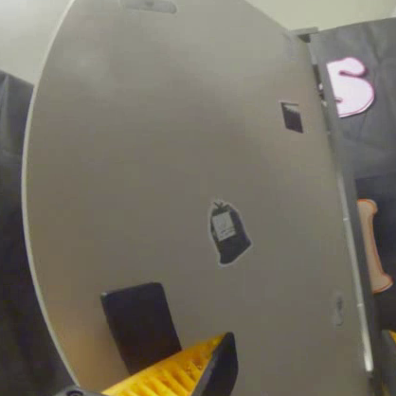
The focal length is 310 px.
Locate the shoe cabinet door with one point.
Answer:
[174,174]

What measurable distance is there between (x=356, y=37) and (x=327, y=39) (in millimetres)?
103

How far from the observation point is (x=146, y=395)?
0.09 meters

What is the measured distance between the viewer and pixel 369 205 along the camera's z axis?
2.465ft

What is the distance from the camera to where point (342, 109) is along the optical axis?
2.658 feet

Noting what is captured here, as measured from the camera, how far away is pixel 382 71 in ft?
2.44

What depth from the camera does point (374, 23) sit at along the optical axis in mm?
765

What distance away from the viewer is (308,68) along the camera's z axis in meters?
0.39

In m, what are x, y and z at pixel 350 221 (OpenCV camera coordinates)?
(0.195, 0.034, 0.363)

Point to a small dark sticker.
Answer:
[228,232]

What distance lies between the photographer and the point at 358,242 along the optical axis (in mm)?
357

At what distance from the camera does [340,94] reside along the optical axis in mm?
816

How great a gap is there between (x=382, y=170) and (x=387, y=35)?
0.53 meters

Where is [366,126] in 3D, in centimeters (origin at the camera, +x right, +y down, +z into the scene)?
(46.5, -24.6, 76.9)

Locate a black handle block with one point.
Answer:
(140,325)
